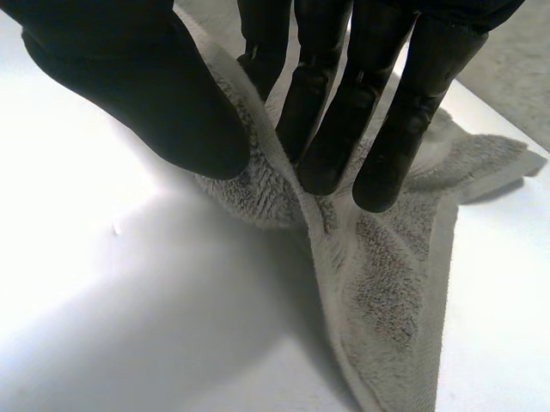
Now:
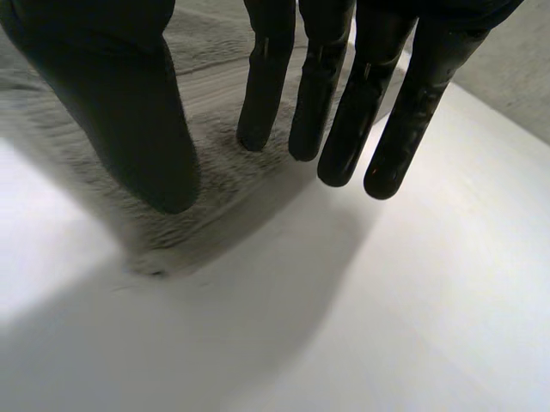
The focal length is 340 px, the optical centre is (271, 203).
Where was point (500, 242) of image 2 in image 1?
out of view
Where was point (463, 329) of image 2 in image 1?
out of view
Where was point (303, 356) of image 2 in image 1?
out of view
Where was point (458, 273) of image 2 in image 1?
out of view
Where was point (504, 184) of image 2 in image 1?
out of view
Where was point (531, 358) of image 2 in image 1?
out of view
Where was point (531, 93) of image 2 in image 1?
out of view
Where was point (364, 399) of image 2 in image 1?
out of view
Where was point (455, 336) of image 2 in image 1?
out of view
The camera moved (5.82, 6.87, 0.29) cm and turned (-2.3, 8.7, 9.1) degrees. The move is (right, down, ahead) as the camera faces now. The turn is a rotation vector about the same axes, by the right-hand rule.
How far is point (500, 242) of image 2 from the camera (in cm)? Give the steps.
Same point in image 1: out of view, so can't triangulate
Depth ≈ 22.5 cm
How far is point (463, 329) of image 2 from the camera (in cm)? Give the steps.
Same point in image 1: out of view, so can't triangulate
Depth ≈ 15.6 cm
